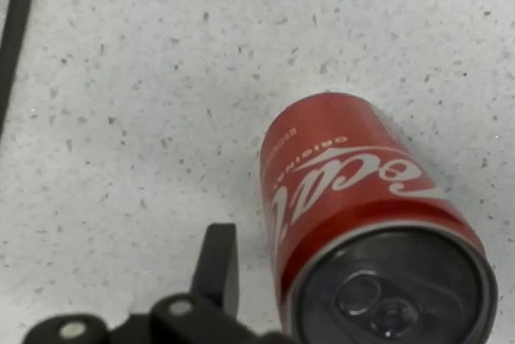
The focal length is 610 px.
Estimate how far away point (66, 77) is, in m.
0.224
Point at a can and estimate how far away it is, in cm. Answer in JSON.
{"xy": [376, 231], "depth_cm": 14.8}
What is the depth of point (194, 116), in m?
0.235
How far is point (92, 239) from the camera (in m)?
0.252
